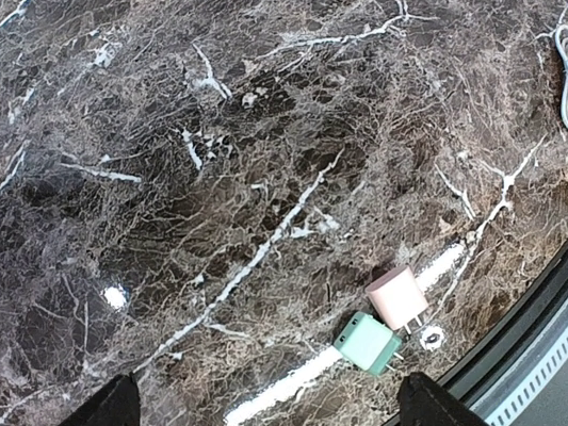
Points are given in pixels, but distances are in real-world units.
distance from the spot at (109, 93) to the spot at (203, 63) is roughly 10 centimetres
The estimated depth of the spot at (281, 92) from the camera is 33 centimetres.
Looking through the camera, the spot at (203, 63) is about 33 centimetres away.
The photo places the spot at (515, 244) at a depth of 35 centimetres.
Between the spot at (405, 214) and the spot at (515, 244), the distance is 14 centimetres.
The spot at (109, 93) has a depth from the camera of 31 centimetres.
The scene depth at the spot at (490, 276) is 34 centimetres.
